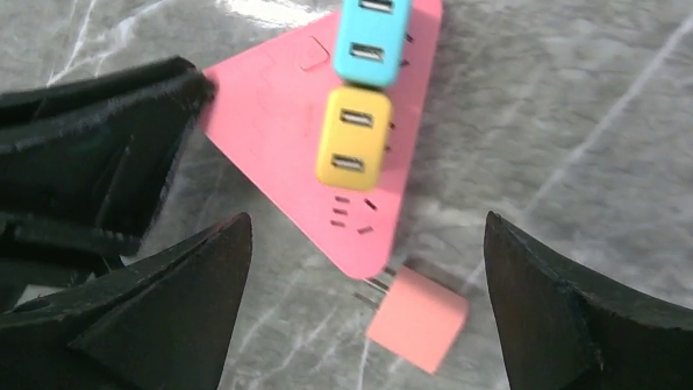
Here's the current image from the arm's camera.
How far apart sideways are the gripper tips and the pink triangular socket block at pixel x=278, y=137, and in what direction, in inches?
left: 1.8
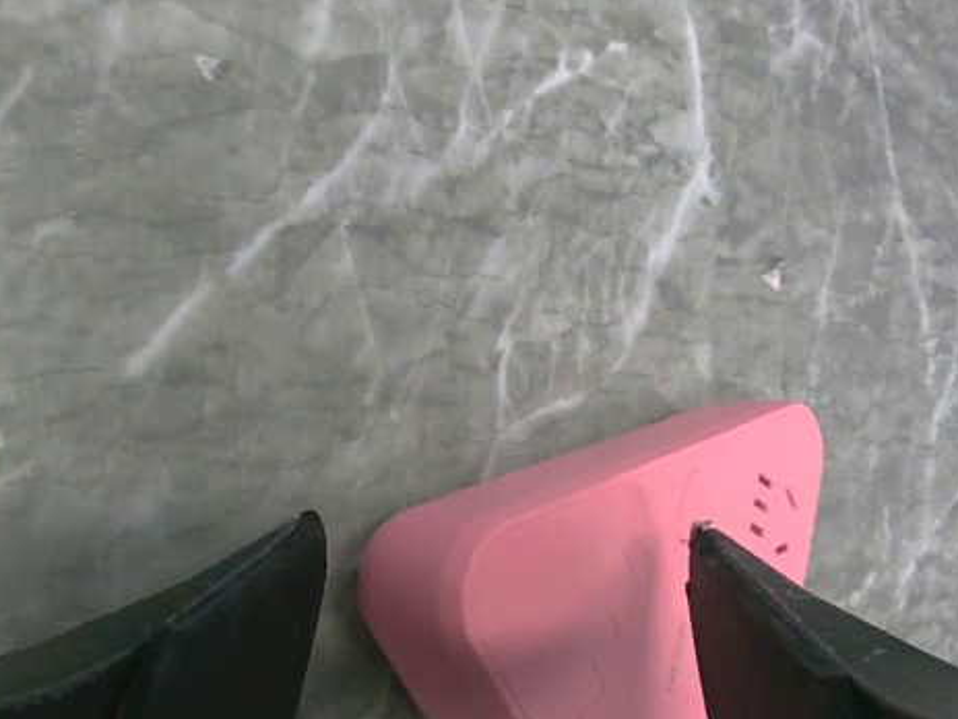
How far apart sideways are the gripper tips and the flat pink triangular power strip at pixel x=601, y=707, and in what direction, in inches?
right: 0.7
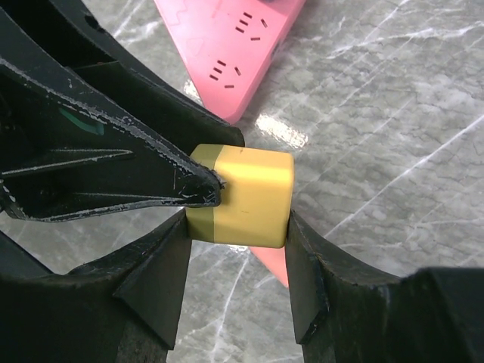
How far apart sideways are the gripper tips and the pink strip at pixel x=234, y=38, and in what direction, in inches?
left: 0.2
